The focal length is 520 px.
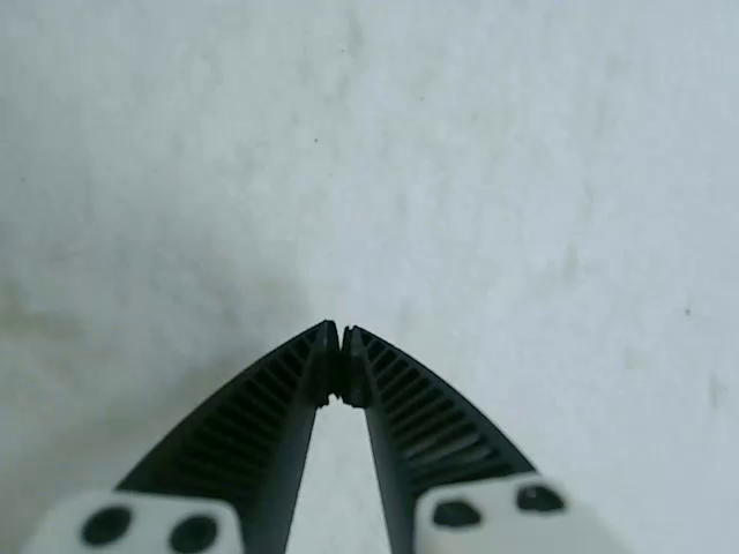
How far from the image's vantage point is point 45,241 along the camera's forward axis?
0.430 ft

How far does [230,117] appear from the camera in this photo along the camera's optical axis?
0.148 meters

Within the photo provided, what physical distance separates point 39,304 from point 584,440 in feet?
0.628

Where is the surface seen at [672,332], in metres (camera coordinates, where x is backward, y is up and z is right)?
(-0.223, -0.024, 0.124)

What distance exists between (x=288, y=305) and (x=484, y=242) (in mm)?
72

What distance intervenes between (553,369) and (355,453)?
8.3cm

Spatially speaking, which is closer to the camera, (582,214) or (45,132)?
(45,132)

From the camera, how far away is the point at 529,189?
189 mm

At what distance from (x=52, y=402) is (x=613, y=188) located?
20.0cm

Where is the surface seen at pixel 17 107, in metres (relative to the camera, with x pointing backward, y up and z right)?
(-0.128, 0.042, -0.089)

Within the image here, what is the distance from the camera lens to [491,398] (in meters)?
0.188

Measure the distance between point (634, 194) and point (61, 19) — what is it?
200 millimetres

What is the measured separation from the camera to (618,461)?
8.43 inches

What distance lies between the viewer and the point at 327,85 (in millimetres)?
159

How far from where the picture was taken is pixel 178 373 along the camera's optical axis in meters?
0.145

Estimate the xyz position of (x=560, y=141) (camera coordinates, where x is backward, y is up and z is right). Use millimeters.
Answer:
(-193, 50, 67)

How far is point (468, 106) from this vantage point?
17.8 cm

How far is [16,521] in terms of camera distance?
0.432 feet

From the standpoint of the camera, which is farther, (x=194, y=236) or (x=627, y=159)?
(x=627, y=159)
